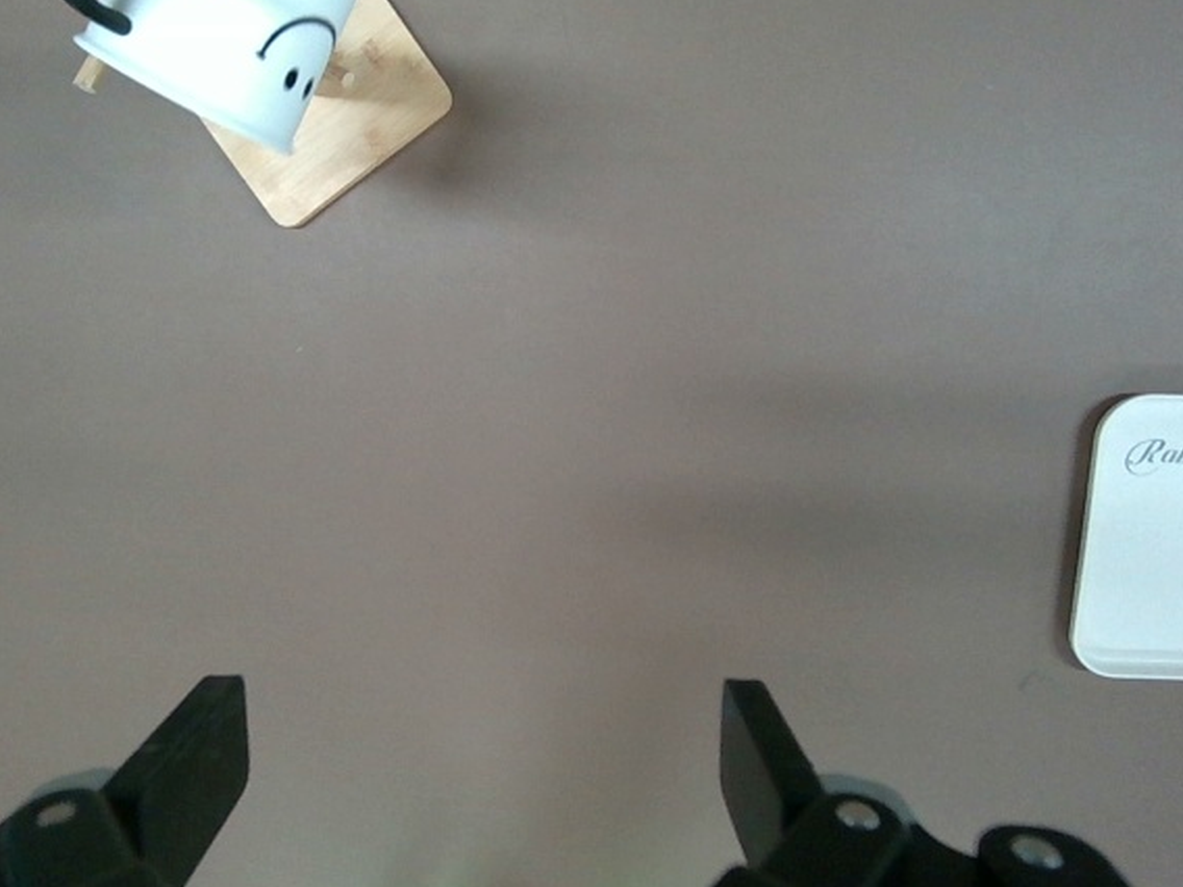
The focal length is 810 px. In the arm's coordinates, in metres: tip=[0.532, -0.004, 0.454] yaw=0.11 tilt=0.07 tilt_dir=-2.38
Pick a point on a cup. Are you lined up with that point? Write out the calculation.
Cup: at (230, 42)
Where the gripper would land: (558, 418)
Gap right in the image ≈ -0.110 m
Gap up in the image ≈ 0.184 m
Image right, in the arm's axes = (cos(yaw), sin(yaw)) = (cos(0.11), sin(0.11)) = (0.994, 0.110)
Image up, in the arm's axes = (-sin(yaw), cos(yaw)) = (-0.110, 0.994)
Move = gap right · image right + gap up · image up = -0.110 · (0.994, 0.110) + 0.184 · (-0.110, 0.994) = (-0.130, 0.171) m
Target = tip + move = (0.532, -0.004) + (-0.130, 0.171) = (0.402, 0.167) m
Length of the move = √((-0.130)² + 0.171²) = 0.215 m
Lined up (within 0.02 m)? 0.215 ≥ 0.02, so no
